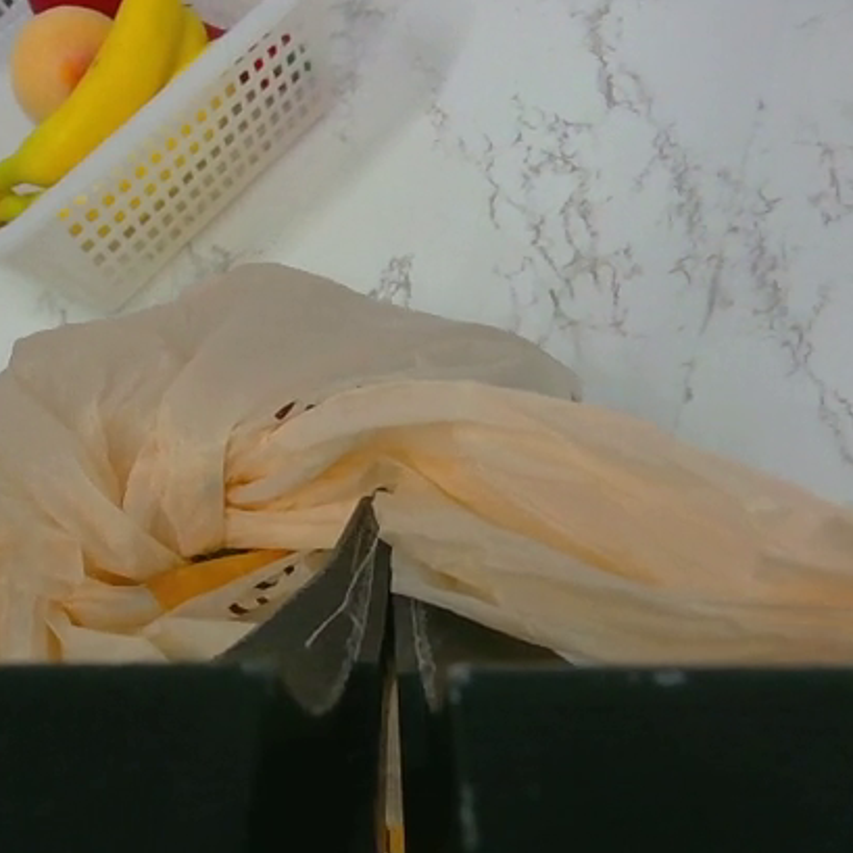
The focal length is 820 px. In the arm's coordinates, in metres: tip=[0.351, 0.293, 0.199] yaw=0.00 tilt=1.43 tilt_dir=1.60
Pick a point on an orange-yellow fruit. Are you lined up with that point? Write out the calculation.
Orange-yellow fruit: pixel (57, 44)
Where the gripper would land if lowered vertically: (515, 719)
Error right in the picture ≈ -0.217 m
Error up in the picture ≈ 0.354 m
Picture right, in the arm's axes = (cos(yaw), sin(yaw)) = (cos(0.00), sin(0.00)) = (1.000, 0.000)
Picture up, in the arm's axes = (-sin(yaw), cos(yaw)) = (0.000, 1.000)
Move = error right × picture right + error up × picture up = -0.217 × (1.000, 0.000) + 0.354 × (0.000, 1.000) = (-0.217, 0.354) m
New position = tip + move = (0.351, 0.293) + (-0.217, 0.354) = (0.134, 0.647) m
Length of the move = √((-0.217)² + 0.354²) = 0.415 m
Lined up (within 0.02 m)? 0.415 ≥ 0.02, so no
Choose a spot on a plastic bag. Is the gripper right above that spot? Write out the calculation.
Plastic bag: pixel (159, 472)
Where the gripper would land if lowered vertically: (515, 719)
Error right in the picture ≈ -0.054 m
Error up in the picture ≈ 0.020 m
Picture right, in the arm's axes = (cos(yaw), sin(yaw)) = (cos(0.00), sin(0.00)) = (1.000, 0.000)
Picture up, in the arm's axes = (-sin(yaw), cos(yaw)) = (0.000, 1.000)
Move = error right × picture right + error up × picture up = -0.054 × (1.000, 0.000) + 0.020 × (0.000, 1.000) = (-0.054, 0.020) m
New position = tip + move = (0.351, 0.293) + (-0.054, 0.020) = (0.297, 0.313) m
Length of the move = √((-0.054)² + 0.020²) = 0.058 m
Lined up (within 0.02 m)? 0.058 ≥ 0.02, so no
